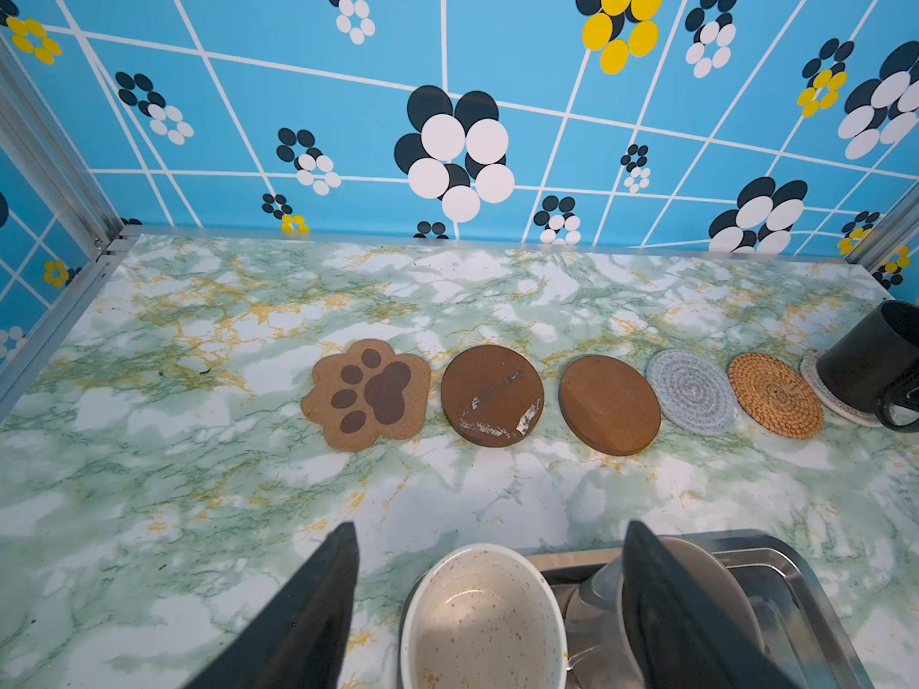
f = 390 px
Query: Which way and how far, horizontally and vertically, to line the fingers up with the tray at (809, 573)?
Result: 27.6 cm to the right; 24.4 cm down.
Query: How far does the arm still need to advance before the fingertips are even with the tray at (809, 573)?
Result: Around 13.9 cm.
